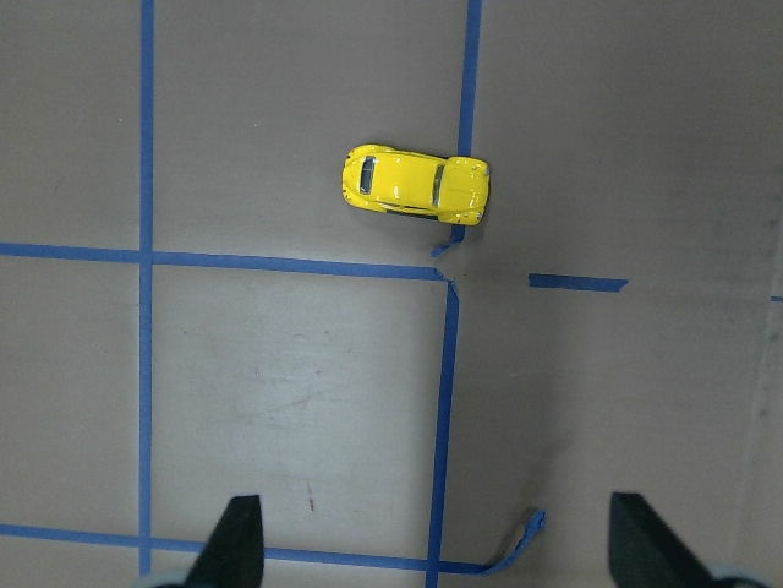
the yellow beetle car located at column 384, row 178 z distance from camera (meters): 0.392
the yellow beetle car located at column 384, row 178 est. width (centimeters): 4.3
